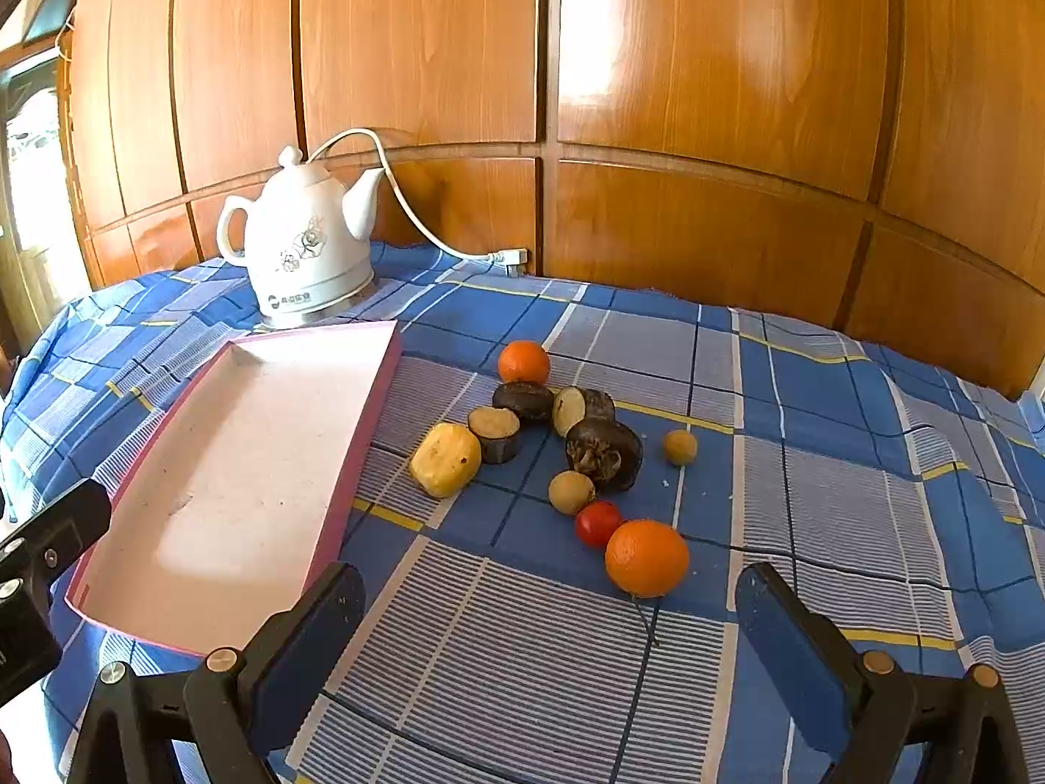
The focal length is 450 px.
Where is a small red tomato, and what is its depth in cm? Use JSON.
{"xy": [599, 522], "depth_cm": 23.8}
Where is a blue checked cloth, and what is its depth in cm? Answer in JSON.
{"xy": [815, 431], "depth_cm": 32.6}
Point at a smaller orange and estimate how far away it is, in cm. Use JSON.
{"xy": [524, 362], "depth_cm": 33.4}
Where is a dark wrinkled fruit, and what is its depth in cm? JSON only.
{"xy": [605, 456], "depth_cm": 25.9}
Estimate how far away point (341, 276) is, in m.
0.441
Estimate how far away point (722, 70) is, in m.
0.335
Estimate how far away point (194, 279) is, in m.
0.619
